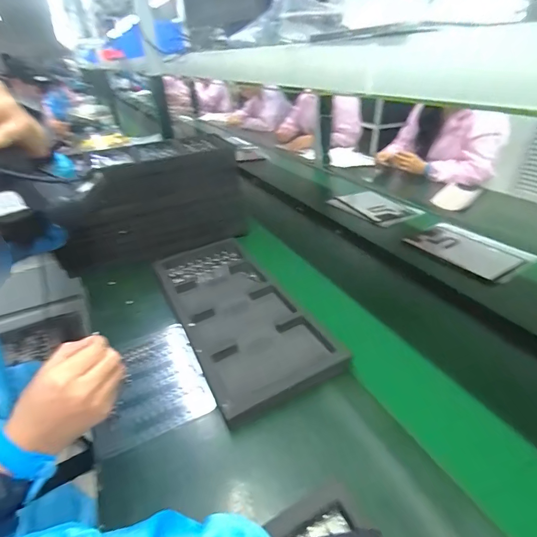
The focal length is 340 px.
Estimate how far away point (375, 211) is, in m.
1.179
